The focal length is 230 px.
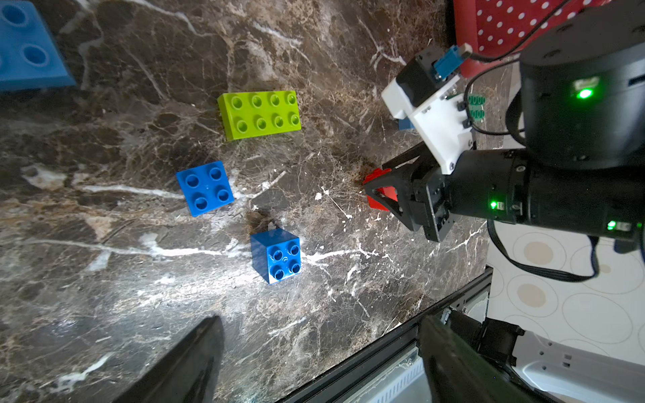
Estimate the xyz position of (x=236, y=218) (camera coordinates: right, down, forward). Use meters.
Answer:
(-0.074, 0.015, 0.203)

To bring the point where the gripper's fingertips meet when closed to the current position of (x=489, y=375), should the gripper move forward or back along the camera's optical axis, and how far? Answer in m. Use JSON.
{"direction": "back", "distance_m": 0.032}

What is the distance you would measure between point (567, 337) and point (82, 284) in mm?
940

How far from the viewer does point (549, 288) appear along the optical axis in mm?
595

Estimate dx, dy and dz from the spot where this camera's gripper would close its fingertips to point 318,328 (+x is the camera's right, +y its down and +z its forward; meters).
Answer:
(0.000, 0.097, 0.186)

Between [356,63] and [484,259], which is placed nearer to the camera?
[356,63]

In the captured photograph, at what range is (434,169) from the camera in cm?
19.7

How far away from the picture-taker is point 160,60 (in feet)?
0.52

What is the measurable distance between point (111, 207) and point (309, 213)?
0.536 feet

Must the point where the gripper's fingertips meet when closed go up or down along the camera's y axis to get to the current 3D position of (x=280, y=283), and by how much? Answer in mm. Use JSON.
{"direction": "down", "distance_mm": 31}

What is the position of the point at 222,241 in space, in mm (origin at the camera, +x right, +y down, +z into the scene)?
(-85, 33, 198)

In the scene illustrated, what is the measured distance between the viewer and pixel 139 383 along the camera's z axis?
63mm

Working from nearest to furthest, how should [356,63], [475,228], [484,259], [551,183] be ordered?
1. [551,183]
2. [356,63]
3. [475,228]
4. [484,259]

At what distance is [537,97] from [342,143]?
171 mm

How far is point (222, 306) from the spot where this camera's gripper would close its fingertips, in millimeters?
146

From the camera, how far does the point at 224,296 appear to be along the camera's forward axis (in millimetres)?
205

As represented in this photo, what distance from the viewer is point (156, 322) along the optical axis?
17.6 centimetres

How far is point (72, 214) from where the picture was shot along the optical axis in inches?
5.56

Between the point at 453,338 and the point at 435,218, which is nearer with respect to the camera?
the point at 453,338

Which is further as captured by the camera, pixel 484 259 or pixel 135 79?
pixel 484 259

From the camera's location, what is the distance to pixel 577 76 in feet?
0.36

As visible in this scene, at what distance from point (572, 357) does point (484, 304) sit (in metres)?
0.37

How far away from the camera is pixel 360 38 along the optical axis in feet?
0.87

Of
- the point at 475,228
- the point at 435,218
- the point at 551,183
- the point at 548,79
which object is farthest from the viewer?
the point at 475,228

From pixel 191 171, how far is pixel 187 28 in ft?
0.33

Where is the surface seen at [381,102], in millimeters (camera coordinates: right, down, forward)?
(83, -123, 300)

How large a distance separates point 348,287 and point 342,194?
120 mm
